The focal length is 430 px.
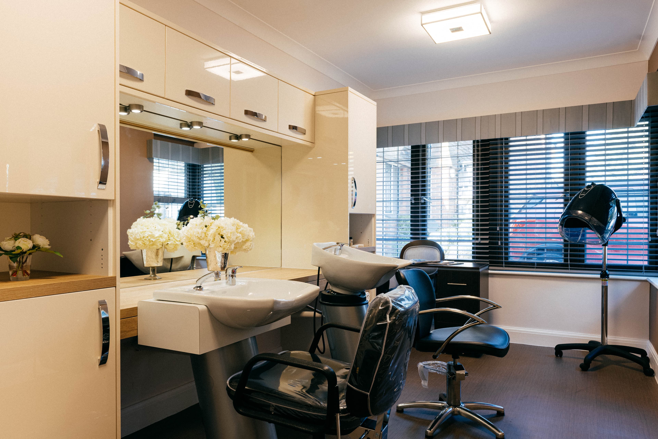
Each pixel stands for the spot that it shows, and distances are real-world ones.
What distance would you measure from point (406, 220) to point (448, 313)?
4.01 feet

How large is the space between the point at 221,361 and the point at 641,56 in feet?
13.8

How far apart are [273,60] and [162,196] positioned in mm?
1609

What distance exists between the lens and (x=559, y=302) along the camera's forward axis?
4.06 metres

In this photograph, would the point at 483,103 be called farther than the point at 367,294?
Yes

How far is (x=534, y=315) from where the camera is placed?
4.16m

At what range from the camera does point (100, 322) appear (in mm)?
1478

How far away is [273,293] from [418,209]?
3009 mm

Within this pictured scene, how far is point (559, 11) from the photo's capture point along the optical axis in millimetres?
3033

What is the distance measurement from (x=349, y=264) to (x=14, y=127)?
60.2 inches

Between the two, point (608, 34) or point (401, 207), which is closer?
point (608, 34)

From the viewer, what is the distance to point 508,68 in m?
4.20

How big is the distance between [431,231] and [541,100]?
165 centimetres

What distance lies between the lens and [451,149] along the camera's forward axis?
15.0ft

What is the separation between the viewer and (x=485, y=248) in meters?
4.41

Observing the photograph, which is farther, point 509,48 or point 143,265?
point 509,48

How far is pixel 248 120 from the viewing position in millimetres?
2600

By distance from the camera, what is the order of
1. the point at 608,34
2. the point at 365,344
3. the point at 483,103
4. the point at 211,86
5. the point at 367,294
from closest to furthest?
the point at 365,344 → the point at 211,86 → the point at 367,294 → the point at 608,34 → the point at 483,103

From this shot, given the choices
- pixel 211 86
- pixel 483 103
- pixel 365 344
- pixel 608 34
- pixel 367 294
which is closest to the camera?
pixel 365 344

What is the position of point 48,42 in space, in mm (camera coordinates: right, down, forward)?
(-876, -553, 1349)

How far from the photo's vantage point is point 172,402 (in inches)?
100

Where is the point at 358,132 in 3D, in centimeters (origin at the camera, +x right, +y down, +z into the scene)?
(23, -67, 332)

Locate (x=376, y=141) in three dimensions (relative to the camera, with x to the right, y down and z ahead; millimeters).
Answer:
(461, -757, 4199)
